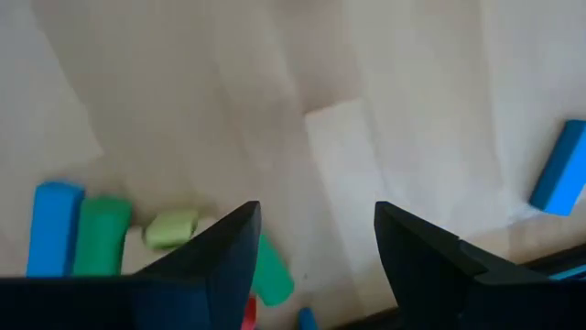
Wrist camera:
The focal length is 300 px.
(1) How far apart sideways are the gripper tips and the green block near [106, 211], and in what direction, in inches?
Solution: Something like 5.4in to the left.
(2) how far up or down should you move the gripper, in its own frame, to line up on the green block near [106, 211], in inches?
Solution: It's 1.7in down in the gripper's frame.
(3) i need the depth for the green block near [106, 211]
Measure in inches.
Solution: I'd say 7.9in.
